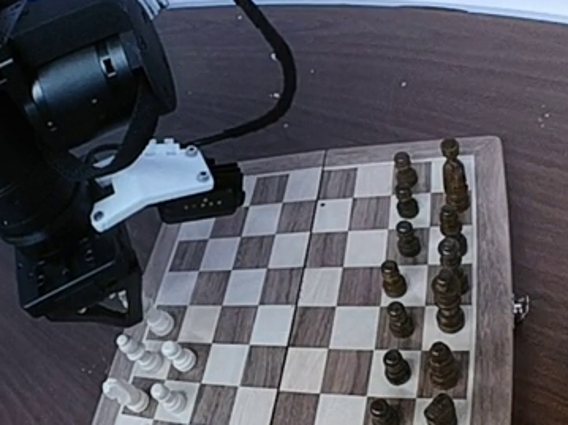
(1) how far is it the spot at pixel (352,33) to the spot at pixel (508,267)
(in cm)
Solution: 36
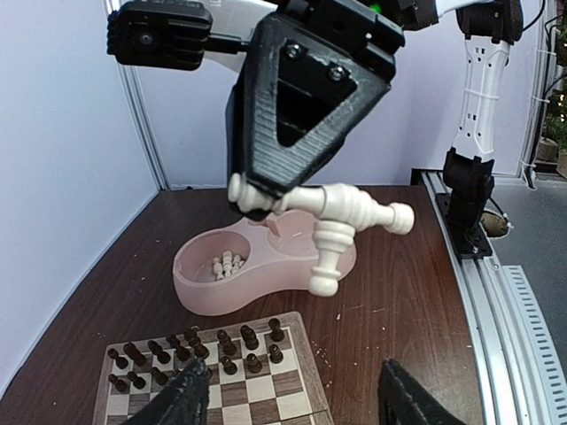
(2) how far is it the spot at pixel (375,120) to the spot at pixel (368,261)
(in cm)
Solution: 35
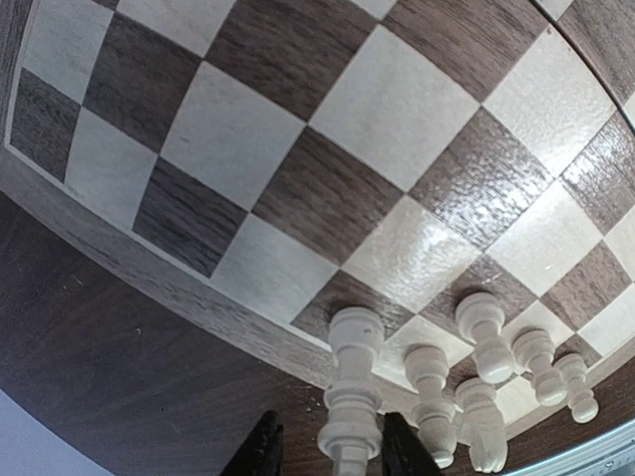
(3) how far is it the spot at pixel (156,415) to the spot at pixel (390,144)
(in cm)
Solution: 25
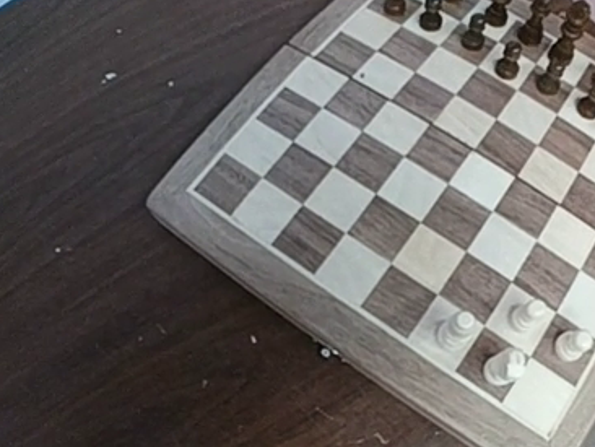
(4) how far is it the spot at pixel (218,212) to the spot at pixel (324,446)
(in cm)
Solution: 15
